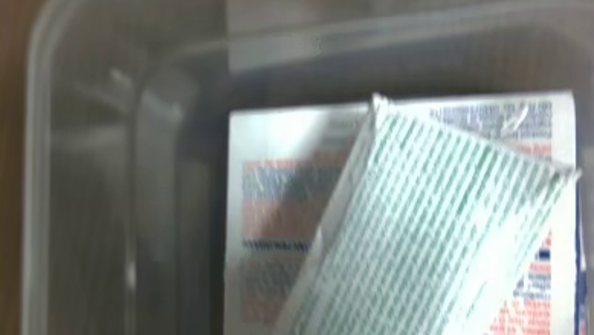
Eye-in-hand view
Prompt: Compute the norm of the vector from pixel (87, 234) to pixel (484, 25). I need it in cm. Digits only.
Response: 18

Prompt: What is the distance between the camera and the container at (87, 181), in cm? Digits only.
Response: 21

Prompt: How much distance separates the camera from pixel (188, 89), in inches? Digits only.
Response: 8

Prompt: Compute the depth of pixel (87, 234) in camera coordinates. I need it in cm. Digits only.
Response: 21

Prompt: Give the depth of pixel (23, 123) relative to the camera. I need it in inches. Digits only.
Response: 9

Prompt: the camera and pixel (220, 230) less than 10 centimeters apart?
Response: no

